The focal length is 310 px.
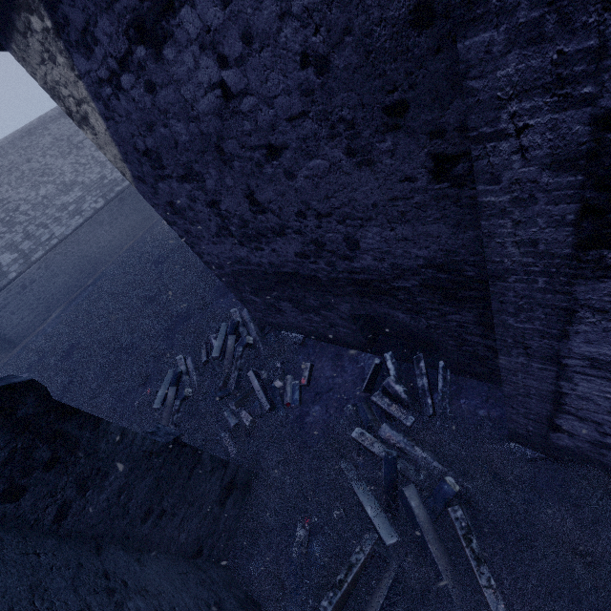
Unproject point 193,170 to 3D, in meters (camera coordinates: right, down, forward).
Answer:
(-1.56, -1.88, 4.25)

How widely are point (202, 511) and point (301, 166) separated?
477 cm

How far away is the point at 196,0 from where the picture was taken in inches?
93.4

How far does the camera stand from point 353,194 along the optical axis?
3117 mm

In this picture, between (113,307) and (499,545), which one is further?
(113,307)

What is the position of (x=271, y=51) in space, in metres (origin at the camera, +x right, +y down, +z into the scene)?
(-0.26, -1.98, 2.38)

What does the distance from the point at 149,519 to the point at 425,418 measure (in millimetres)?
3876

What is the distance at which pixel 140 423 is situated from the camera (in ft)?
25.6

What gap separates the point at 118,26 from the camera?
297 centimetres

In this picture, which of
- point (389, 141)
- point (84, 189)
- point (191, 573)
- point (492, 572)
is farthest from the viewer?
point (84, 189)

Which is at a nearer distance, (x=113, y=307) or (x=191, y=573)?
(x=191, y=573)

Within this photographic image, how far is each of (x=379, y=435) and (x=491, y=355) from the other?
6.69 feet

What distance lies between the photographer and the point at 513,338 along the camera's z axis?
2.48 metres

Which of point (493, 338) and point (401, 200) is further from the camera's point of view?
point (493, 338)

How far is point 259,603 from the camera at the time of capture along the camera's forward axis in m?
4.17

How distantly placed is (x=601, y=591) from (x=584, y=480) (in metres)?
0.99

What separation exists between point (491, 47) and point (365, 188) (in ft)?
5.83

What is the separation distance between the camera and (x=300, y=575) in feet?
13.6

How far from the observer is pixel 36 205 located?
20.4m

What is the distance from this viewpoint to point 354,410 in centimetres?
544

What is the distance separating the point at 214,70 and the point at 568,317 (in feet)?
11.4

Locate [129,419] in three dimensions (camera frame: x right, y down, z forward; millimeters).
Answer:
(-4653, 3014, 8070)

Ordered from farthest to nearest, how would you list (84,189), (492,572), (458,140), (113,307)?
(84,189) > (113,307) > (492,572) > (458,140)
